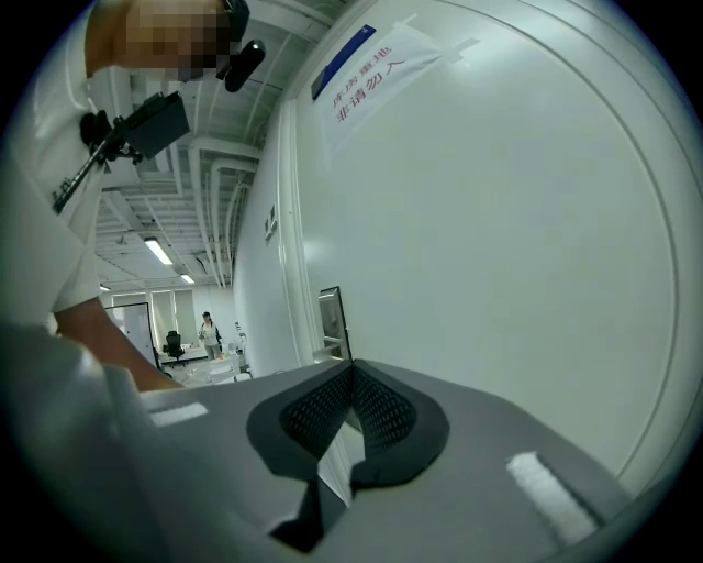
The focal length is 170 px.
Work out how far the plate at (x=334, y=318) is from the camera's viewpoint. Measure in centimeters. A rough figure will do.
about 32 cm

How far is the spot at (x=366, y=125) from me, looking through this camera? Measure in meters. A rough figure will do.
about 0.22 m

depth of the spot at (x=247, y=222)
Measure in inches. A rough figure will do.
about 48 in

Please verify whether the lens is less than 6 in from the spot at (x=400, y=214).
no

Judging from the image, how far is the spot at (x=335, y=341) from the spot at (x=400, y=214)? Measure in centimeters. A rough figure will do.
about 26 cm

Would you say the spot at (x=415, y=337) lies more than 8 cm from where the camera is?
yes

